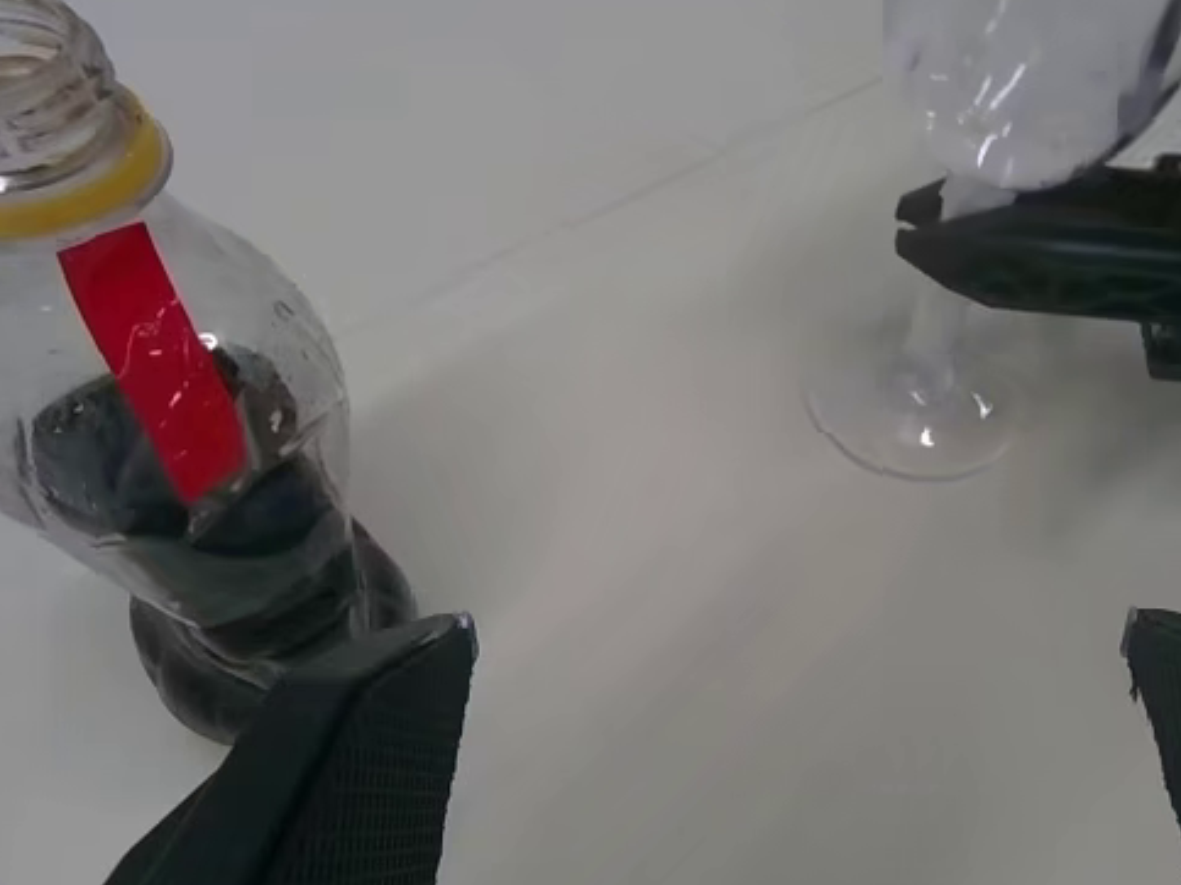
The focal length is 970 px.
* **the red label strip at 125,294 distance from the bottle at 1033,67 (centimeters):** 16.7
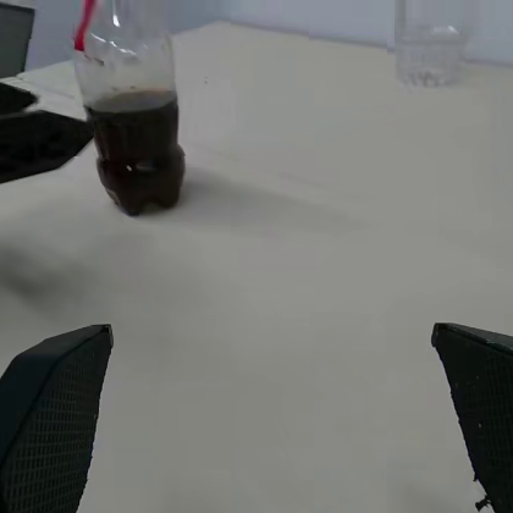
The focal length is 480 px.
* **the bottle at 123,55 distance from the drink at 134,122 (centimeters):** 3.8
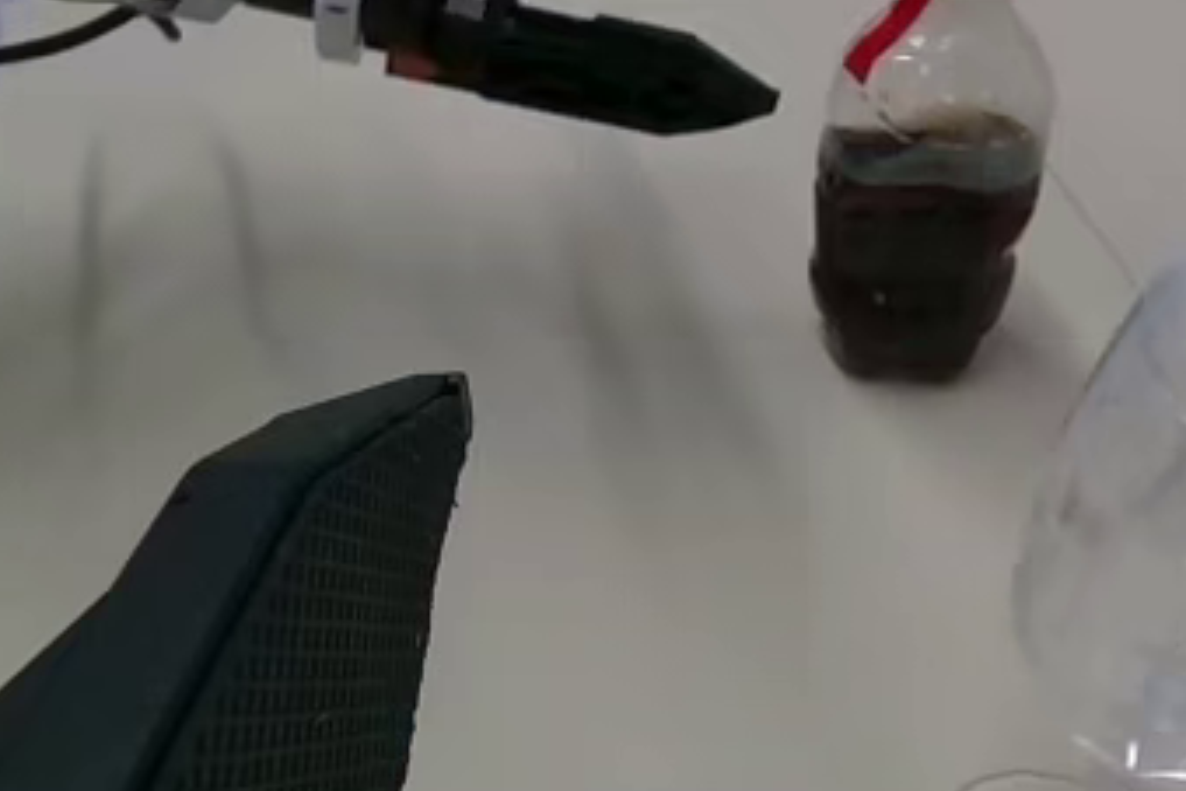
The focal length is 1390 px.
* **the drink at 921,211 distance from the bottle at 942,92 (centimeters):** 3.7
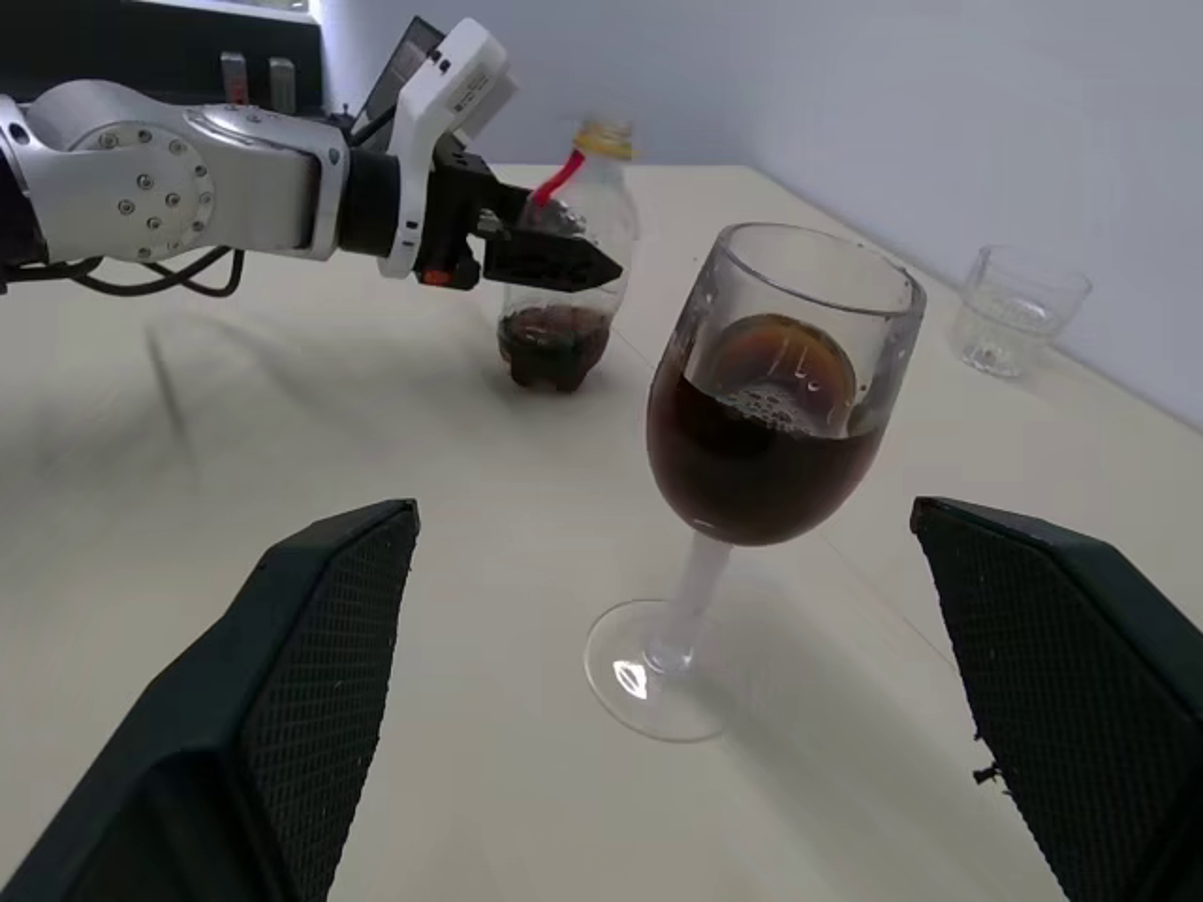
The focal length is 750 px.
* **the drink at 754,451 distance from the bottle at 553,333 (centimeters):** 22.7
